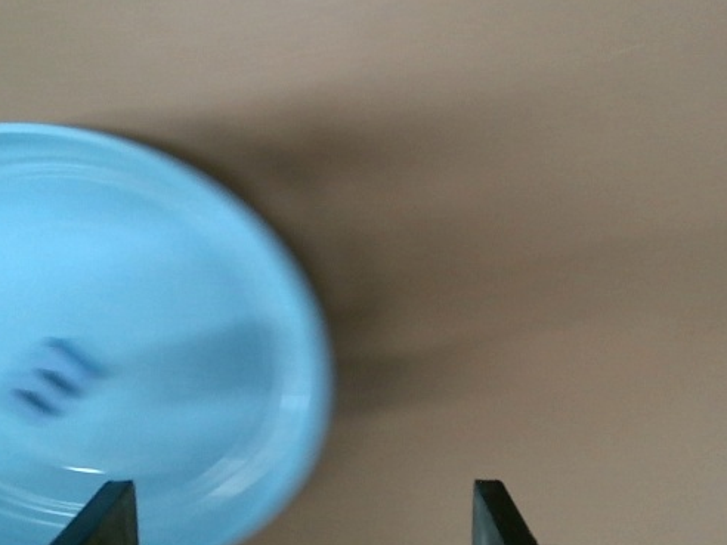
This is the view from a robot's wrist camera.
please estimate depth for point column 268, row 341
23.0 cm.

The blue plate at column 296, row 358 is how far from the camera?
22.7 cm.

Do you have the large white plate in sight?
No.

